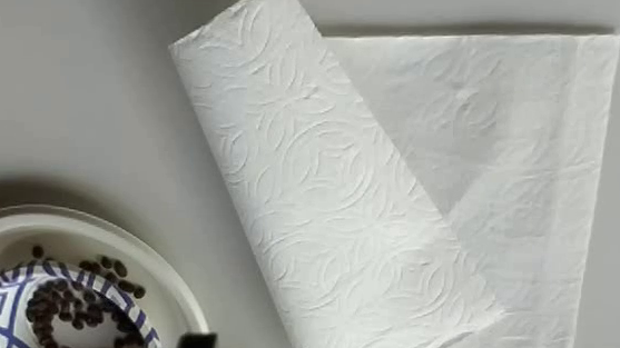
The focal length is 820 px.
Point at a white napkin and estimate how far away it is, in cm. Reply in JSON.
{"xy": [409, 147], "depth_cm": 51.2}
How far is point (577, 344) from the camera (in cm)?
56.8
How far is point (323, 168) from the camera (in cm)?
49.8
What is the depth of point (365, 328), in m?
0.566
